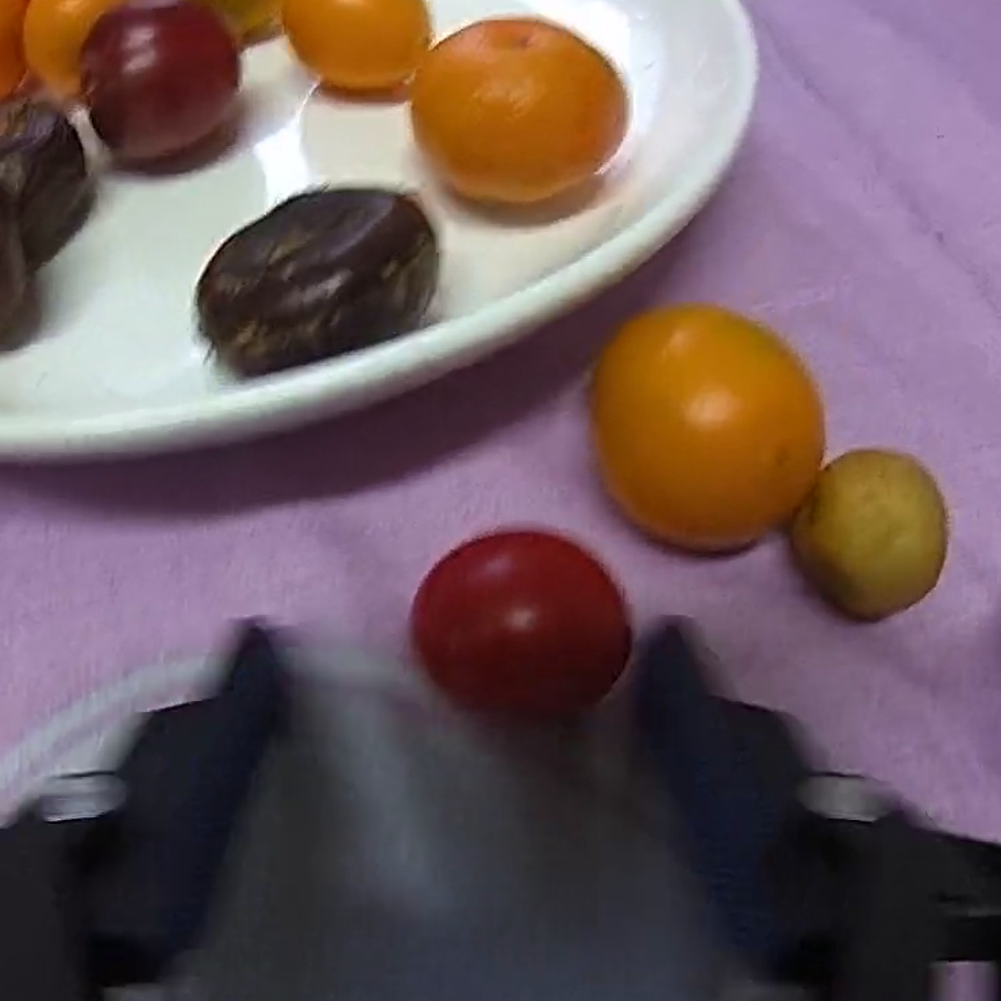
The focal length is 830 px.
Which way would you flick the red tomato at (520, 620), left or right from the camera's view, to shrink its gap to the orange at (708, 419)? right
Would a left-to-right scan of this photo reach the red tomato at (520, 620) before the orange at (708, 419)? yes
